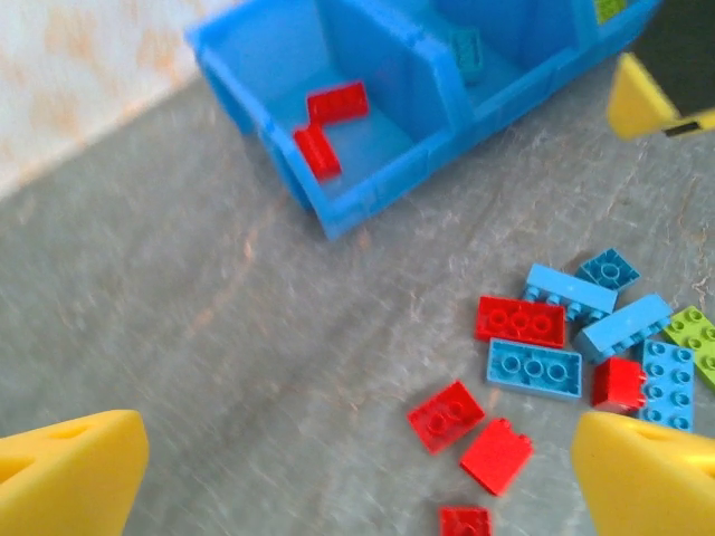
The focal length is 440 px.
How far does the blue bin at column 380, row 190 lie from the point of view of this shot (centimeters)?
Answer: 38.2 cm
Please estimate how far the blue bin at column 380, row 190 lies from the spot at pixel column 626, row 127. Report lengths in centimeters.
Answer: 20.8 cm
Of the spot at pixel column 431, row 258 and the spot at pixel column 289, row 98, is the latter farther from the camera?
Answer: yes
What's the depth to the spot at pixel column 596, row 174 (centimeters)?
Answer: 41.1 cm
